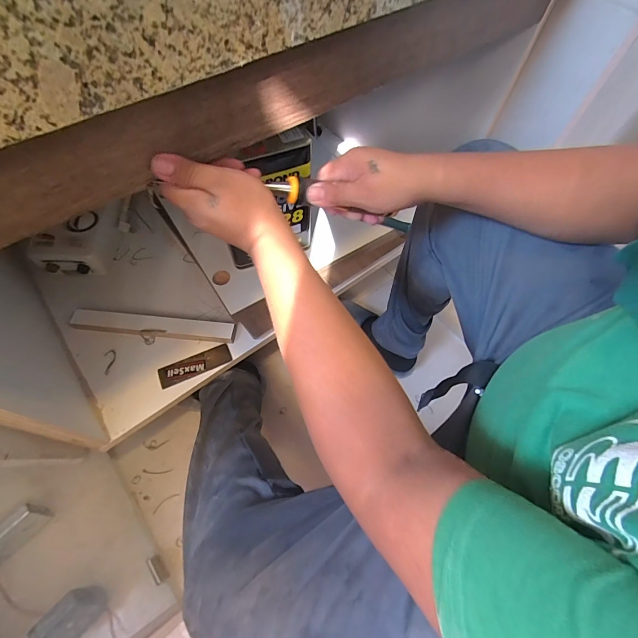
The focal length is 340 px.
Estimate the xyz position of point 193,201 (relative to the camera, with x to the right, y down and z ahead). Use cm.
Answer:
(-11.2, -10.5, 30.6)

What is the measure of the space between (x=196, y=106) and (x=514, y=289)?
0.383 m

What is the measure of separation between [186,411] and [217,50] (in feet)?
2.165

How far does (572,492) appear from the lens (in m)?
0.188

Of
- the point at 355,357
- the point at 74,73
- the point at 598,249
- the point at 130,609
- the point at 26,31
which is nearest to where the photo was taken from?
the point at 26,31

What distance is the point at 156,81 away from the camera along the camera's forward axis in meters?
0.221

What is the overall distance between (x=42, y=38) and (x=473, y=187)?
339 mm

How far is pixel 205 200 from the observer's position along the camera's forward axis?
0.978 ft

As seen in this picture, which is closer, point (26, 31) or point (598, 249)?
point (26, 31)

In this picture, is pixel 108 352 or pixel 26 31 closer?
pixel 26 31

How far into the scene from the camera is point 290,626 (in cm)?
30.5

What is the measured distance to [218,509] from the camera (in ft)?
1.343

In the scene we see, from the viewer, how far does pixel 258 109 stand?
31.6 cm

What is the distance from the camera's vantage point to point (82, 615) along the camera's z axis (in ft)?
1.747

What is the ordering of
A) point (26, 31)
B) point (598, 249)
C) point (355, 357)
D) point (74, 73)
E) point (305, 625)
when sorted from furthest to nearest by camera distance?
point (598, 249)
point (305, 625)
point (355, 357)
point (74, 73)
point (26, 31)

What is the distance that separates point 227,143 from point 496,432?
0.363 m

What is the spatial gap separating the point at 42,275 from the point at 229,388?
459 mm

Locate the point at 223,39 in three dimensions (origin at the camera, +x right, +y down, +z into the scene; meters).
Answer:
(-0.064, -0.186, 0.227)

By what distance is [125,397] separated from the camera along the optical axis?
0.608 m

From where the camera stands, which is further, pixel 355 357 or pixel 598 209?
pixel 598 209

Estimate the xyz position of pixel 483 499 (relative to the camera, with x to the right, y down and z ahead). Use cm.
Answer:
(9.1, 10.1, 19.1)

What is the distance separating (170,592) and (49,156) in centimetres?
66.8

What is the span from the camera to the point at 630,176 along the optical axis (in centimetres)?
31.8
